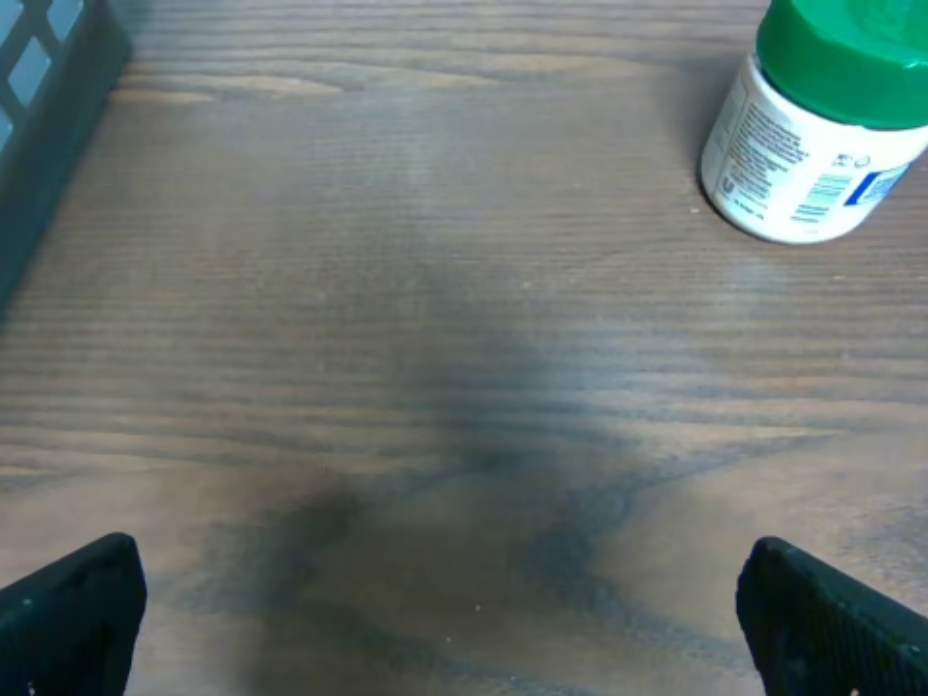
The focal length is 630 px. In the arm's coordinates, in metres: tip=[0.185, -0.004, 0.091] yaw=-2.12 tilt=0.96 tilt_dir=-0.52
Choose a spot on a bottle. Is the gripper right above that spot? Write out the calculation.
Bottle: at (863, 74)
Going straight down, the gripper lands at: (443, 632)
Offset right in the picture ≈ 0.123 m
Offset up in the picture ≈ 0.140 m
Picture right, in the arm's axes = (cos(yaw), sin(yaw)) = (cos(-2.12), sin(-2.12)) = (-0.522, -0.853)
Picture up, in the arm's axes = (-sin(yaw), cos(yaw)) = (0.853, -0.522)
Move = offset right * picture right + offset up * picture up = 0.123 * (-0.522, -0.853) + 0.140 * (0.853, -0.522) = (0.055, -0.178) m
New position = tip + move = (0.185, -0.004) + (0.055, -0.178) = (0.240, -0.182) m
Distance to move = sqrt(0.055^2 + (-0.178)^2) = 0.186 m
Lined up (within 0.02 m)? 0.186 >= 0.02, so no
